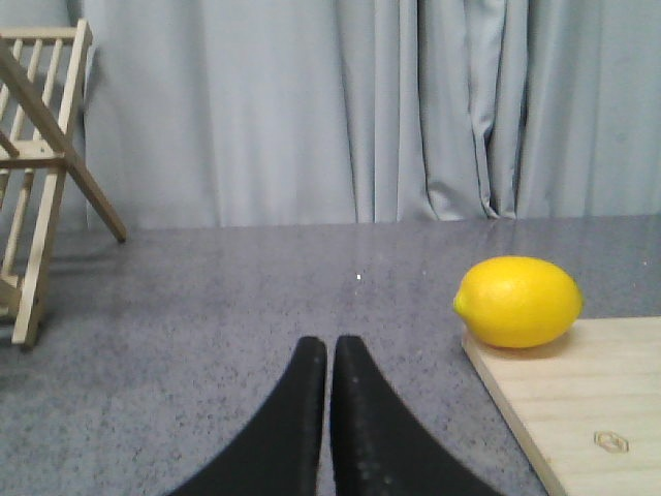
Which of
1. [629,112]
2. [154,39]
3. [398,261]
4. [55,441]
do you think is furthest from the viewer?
[629,112]

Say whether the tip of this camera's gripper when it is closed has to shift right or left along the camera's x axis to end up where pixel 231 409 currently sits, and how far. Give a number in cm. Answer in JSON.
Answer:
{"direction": "left", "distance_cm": 6.5}

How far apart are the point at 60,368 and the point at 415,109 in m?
0.509

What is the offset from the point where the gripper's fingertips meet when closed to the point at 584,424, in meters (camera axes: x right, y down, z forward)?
(0.144, 0.079, 0.176)

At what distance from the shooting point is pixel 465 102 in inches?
26.70

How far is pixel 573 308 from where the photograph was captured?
1.149 feet

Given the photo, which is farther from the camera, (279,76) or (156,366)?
(279,76)

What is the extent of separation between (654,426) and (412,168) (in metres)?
0.467

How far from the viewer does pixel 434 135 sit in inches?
27.97

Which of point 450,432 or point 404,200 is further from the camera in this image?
point 404,200

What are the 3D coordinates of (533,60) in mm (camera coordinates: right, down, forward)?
(272, -224, 689)

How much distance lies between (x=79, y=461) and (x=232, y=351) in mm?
134

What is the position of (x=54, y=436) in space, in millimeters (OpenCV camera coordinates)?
(-171, 129, 318)

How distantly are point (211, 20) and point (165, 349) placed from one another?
45.5 cm

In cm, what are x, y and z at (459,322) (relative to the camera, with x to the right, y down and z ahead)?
(11.2, 8.4, 44.7)

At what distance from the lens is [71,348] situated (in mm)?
418

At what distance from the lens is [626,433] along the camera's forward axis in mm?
285

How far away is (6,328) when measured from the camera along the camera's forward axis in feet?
1.476

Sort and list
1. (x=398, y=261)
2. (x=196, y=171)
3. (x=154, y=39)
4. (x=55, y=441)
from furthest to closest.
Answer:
1. (x=196, y=171)
2. (x=154, y=39)
3. (x=398, y=261)
4. (x=55, y=441)

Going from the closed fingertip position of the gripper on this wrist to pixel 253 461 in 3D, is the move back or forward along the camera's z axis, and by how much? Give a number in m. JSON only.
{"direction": "back", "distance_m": 0.049}

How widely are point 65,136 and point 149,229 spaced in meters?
0.253

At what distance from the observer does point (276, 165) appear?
715mm

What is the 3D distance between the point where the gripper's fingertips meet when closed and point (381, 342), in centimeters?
30.9

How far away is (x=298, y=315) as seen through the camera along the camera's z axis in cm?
46.5

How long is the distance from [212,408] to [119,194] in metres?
0.446

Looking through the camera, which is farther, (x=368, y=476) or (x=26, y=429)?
(x=26, y=429)

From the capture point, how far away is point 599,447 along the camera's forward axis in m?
0.274
